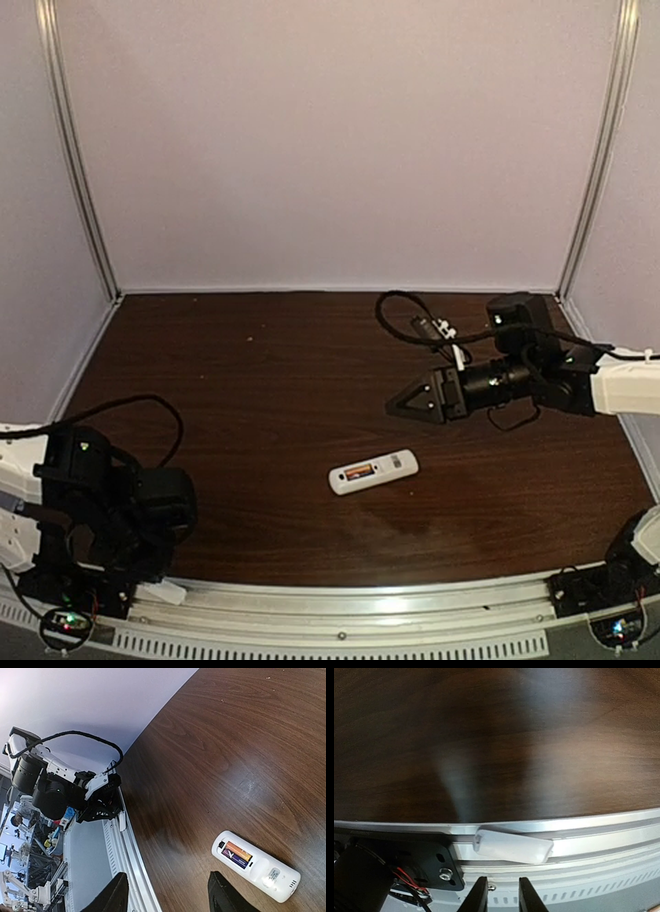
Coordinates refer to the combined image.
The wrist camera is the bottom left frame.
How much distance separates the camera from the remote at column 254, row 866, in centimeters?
I'd estimate 19.0 centimeters.
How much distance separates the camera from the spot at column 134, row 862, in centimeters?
I'd estimate 38.4 centimeters.
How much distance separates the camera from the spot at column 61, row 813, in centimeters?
I'd estimate 29.0 centimeters.
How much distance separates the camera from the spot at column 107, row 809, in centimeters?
I'd estimate 42.6 centimeters.
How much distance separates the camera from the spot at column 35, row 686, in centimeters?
I'd estimate 43.8 centimeters.
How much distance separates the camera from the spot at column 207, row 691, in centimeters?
I'd estimate 46.2 centimeters.
